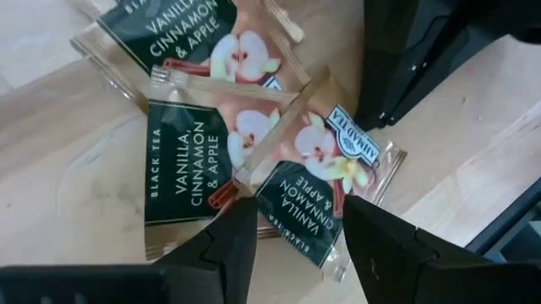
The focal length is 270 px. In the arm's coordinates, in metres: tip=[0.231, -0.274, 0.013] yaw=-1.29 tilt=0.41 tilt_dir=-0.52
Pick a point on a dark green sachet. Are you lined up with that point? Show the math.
Dark green sachet: at (308, 203)
Going straight down, the gripper lands at: (293, 199)
Offset right in the image ≈ 0.008 m
Offset up in the image ≈ -0.002 m
Image right, in the arm's axes = (cos(yaw), sin(yaw)) = (cos(-1.29), sin(-1.29)) = (0.277, -0.961)
Image up, in the arm's axes = (-sin(yaw), cos(yaw)) = (0.961, 0.277)
Move = offset right × image right + offset up × image up = 0.008 × (0.277, -0.961) + (-0.002) × (0.961, 0.277) = (0.000, -0.008) m
Target = tip + move = (0.231, -0.274) + (0.000, -0.008) = (0.231, -0.282) m
Distance to move = √(0.000² + (-0.008)²) = 0.008 m
Lined up (within 0.02 m)? 0.008 < 0.02, so yes
